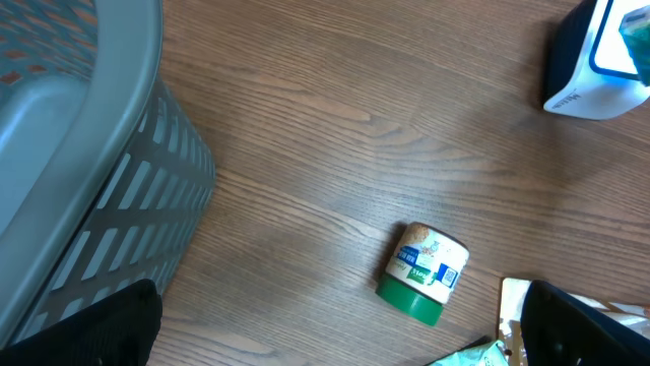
On the wrist cam picture, the grey slatted plastic basket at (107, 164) is away from where the fingers aim, vertically, by 0.03 m up.
Along the gripper's pointing direction, the jar lies ahead of the fingertips by 0.17 m.
Relative to the end effector, the grey slatted plastic basket falls on the left.
To line up with the jar, the gripper must shift right.
